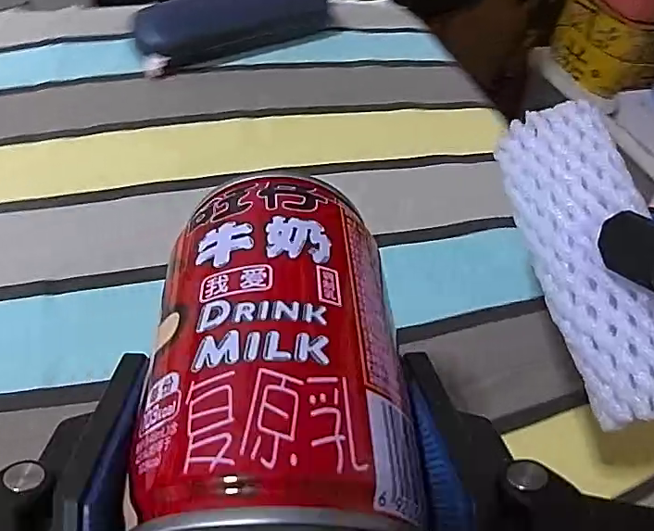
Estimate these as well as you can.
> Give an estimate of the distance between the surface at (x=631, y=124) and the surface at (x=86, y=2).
42.5 inches
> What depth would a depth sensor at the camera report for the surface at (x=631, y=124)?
The camera is 35.5 inches from the surface at (x=631, y=124).
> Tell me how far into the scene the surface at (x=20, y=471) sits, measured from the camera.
I'd estimate 2.9 inches.
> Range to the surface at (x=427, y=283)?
That's 9.9 inches.
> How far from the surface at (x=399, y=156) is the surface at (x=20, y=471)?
Around 10.4 inches.
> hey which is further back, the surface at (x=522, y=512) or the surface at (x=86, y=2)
The surface at (x=86, y=2), it's more distant.
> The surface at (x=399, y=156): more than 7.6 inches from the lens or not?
Yes
